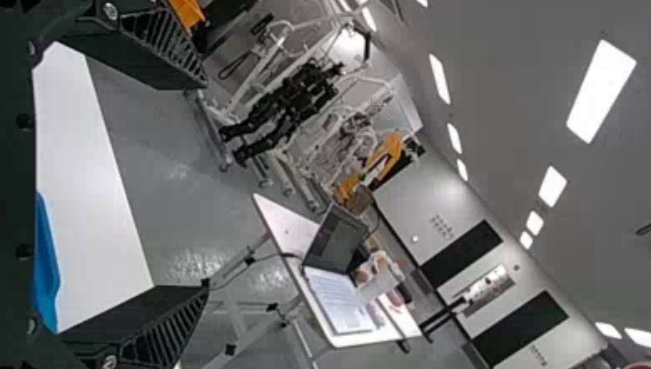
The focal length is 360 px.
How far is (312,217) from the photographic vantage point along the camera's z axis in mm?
4631

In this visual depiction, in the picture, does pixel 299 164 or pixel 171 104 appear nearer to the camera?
pixel 171 104

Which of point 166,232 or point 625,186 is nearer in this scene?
point 166,232

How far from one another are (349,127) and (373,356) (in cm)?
254.4

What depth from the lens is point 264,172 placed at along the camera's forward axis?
392.0 cm

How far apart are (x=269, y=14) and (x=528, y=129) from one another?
3798 mm

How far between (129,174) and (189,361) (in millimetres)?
1141

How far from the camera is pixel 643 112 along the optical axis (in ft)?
8.06

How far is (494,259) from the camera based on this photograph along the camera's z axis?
7329 mm

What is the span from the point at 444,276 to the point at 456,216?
4.209ft

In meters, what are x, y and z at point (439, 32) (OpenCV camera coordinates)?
(1.423, -1.891, 4.439)

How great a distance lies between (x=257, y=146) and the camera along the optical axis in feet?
11.81

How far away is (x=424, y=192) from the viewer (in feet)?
25.18

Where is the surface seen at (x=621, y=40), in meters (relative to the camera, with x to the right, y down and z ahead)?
(1.873, -0.910, 2.202)

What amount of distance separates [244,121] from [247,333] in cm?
253.8

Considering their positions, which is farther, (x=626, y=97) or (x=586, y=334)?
(x=586, y=334)

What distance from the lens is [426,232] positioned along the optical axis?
7570 mm

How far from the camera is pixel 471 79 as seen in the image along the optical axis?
4606mm

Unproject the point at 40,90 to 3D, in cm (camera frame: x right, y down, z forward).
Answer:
(-46.0, -15.1, 60.0)

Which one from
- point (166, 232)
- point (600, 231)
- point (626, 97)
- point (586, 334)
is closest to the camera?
point (166, 232)

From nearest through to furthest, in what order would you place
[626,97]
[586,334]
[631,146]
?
[626,97]
[631,146]
[586,334]

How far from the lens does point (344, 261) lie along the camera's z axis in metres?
1.43

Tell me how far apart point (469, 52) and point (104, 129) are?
4.28 metres
